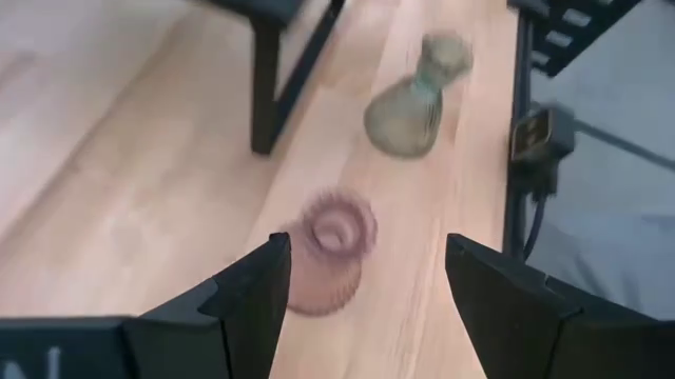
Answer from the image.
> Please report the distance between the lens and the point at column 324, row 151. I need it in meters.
Roughly 0.290 m.
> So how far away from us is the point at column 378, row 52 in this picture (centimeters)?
Looks like 35.0 cm.
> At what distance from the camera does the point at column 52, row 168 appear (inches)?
Estimated at 9.2 in.
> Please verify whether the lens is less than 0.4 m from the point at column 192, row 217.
yes
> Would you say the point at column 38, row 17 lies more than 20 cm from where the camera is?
yes
